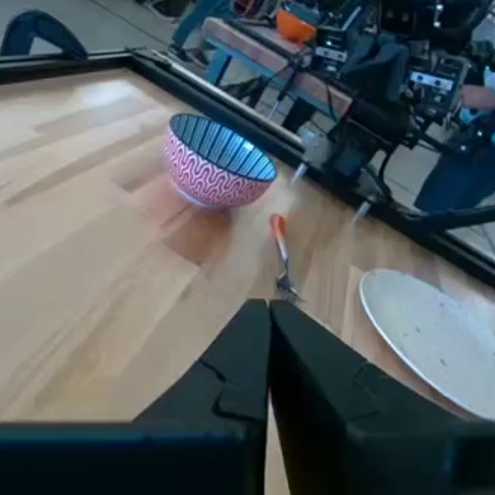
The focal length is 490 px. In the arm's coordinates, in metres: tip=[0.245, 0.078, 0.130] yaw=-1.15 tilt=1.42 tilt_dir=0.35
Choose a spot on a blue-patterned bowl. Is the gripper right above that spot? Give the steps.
Blue-patterned bowl: pixel (222, 172)
Going straight down, the gripper lands: below the image
Gap right in the image ≈ 0.024 m
Gap up in the image ≈ 0.329 m
Image right, in the arm's axes = (cos(yaw), sin(yaw)) = (cos(-1.15), sin(-1.15)) = (0.408, -0.913)
Image up, in the arm's axes = (-sin(yaw), cos(yaw)) = (0.913, 0.408)
Move = gap right · image right + gap up · image up = 0.024 · (0.408, -0.913) + 0.329 · (0.913, 0.408) = (0.310, 0.112) m
New position = tip + move = (0.245, 0.078) + (0.310, 0.112) = (0.555, 0.190) m
Length of the move = √(0.310² + 0.112²) = 0.330 m
Lined up (within 0.02 m)? 0.330 ≥ 0.02, so no
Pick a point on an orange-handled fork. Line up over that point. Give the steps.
Orange-handled fork: pixel (285, 289)
Going straight down, the gripper lands: below the image
Gap right in the image ≈ 0.115 m
Gap up in the image ≈ 0.274 m
Image right, in the arm's axes = (cos(yaw), sin(yaw)) = (cos(-1.15), sin(-1.15)) = (0.408, -0.913)
Image up, in the arm's axes = (-sin(yaw), cos(yaw)) = (0.913, 0.408)
Move = gap right · image right + gap up · image up = 0.115 · (0.408, -0.913) + 0.274 · (0.913, 0.408) = (0.297, 0.007) m
New position = tip + move = (0.245, 0.078) + (0.297, 0.007) = (0.542, 0.085) m
Length of the move = √(0.297² + 0.007²) = 0.297 m
Lined up to begin with (within 0.02 m)? 0.297 ≥ 0.02, so no
